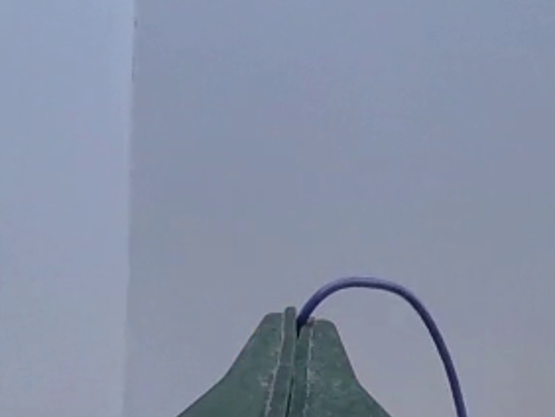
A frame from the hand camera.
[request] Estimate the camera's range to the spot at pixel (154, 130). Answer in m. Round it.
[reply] Around 0.76 m
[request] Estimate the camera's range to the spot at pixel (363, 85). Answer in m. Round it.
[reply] Around 0.70 m
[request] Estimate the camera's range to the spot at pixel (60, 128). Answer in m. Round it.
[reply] Around 0.68 m
